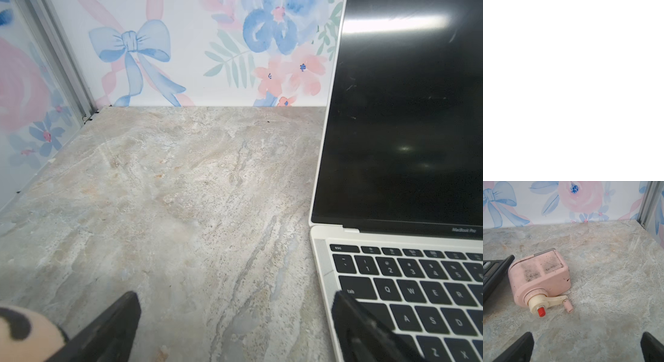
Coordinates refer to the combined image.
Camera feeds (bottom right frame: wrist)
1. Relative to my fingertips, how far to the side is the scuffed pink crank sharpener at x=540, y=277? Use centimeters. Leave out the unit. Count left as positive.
7.2
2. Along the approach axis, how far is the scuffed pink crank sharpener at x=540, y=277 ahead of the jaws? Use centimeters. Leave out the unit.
8.4
